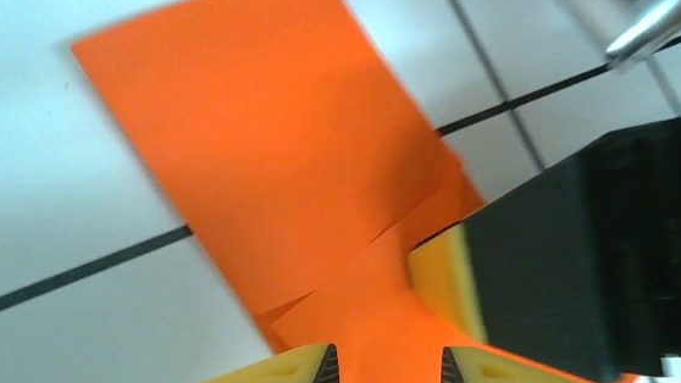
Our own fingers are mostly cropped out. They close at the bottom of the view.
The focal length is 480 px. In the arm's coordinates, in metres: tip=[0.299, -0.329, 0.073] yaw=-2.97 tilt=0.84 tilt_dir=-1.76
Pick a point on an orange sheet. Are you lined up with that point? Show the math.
Orange sheet: at (265, 112)
Going straight down, the gripper lands at: (312, 360)
Error right in the picture ≈ -0.021 m
Error up in the picture ≈ 0.083 m
Picture right, in the arm's axes = (cos(yaw), sin(yaw)) = (cos(-2.97), sin(-2.97)) = (-0.985, -0.171)
Picture up, in the arm's axes = (-sin(yaw), cos(yaw)) = (0.171, -0.985)
Move = error right * picture right + error up * picture up = -0.021 * (-0.985, -0.171) + 0.083 * (0.171, -0.985) = (0.035, -0.078) m
Target = tip + move = (0.299, -0.329) + (0.035, -0.078) = (0.334, -0.407) m
Length of the move = sqrt(0.035^2 + (-0.078)^2) = 0.085 m
Lined up (within 0.02 m)? 0.085 >= 0.02, so no
